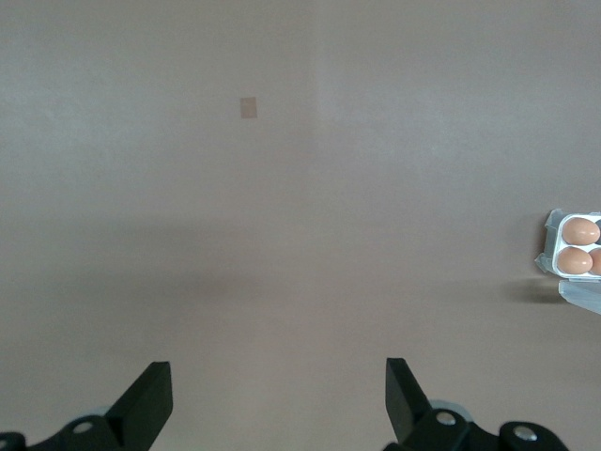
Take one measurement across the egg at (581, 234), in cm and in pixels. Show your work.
True size ≈ 4.1 cm
Endpoints: (581, 217), (581, 244)
Size in pixels = 244 − 217 = 27 px
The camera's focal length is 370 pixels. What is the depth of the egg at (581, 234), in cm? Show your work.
Distance = focal length × true size ÷ size in pixels = 370 × 4.1 ÷ 27 = 56.2 cm
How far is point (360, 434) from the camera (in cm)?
63.3
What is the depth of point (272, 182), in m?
0.56
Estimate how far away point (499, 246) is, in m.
0.58
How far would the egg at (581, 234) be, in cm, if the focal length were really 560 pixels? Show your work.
Distance = focal length × true size ÷ size in pixels = 560 × 4.1 ÷ 27 = 85.0 cm
